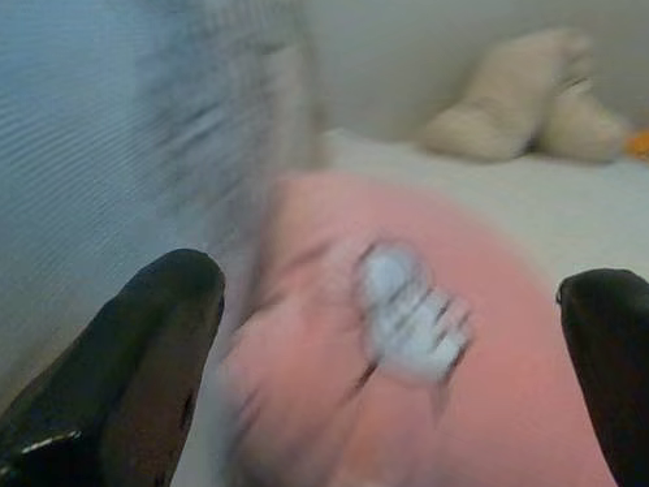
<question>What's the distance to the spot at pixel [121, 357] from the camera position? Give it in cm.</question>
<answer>6.8 centimetres</answer>
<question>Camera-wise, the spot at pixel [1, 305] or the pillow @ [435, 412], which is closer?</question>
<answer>The spot at pixel [1, 305]</answer>
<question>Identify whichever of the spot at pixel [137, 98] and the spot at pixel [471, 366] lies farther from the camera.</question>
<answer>The spot at pixel [471, 366]</answer>
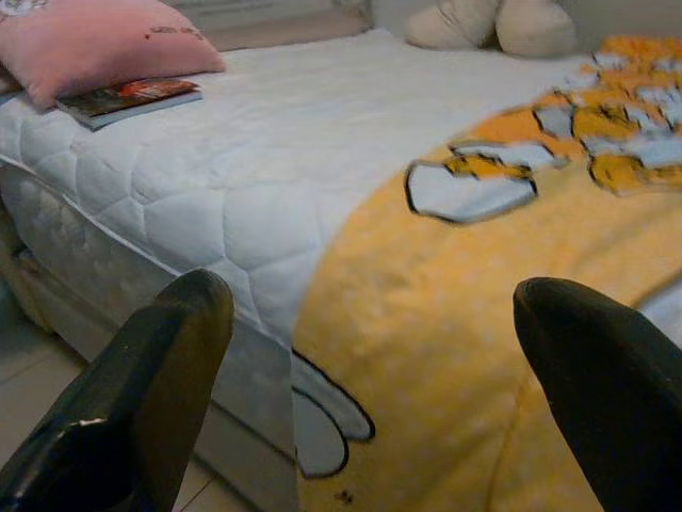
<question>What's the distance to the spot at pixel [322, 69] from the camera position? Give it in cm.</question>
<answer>97.6 centimetres</answer>
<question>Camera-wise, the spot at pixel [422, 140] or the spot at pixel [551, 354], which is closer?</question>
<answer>The spot at pixel [551, 354]</answer>
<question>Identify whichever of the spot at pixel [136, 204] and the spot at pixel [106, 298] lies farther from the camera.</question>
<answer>The spot at pixel [106, 298]</answer>
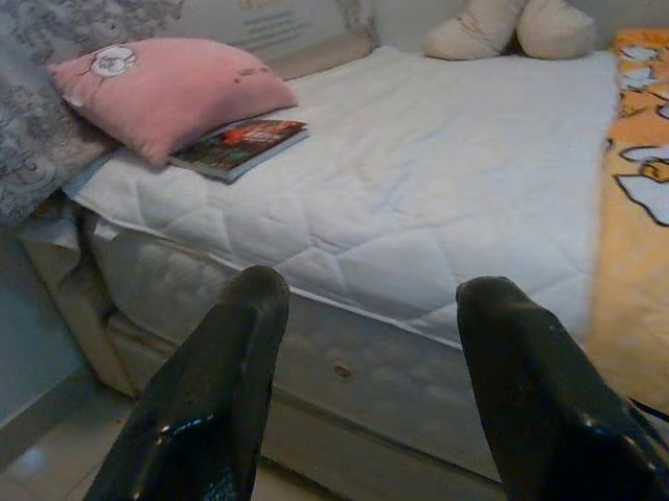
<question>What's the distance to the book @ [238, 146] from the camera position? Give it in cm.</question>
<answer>67.5 centimetres</answer>
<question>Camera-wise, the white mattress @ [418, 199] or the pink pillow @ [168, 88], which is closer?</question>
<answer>The white mattress</answer>
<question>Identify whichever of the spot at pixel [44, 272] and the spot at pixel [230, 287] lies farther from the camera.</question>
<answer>The spot at pixel [44, 272]</answer>
